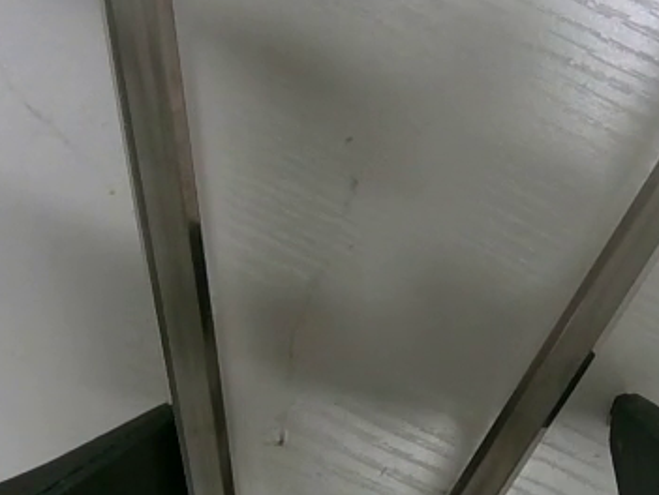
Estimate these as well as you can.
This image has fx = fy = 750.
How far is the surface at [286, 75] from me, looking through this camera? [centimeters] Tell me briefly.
14.0 cm.

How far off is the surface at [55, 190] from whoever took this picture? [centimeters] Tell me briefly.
The depth is 15.5 cm.

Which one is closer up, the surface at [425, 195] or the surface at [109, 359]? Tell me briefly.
It looks like the surface at [425, 195] is nearer.

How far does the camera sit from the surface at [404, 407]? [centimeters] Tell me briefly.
That's 15.3 cm.

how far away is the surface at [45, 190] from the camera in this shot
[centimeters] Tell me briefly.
Close to 15.5 cm.

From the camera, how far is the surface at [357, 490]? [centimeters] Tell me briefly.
That's 16.1 cm.

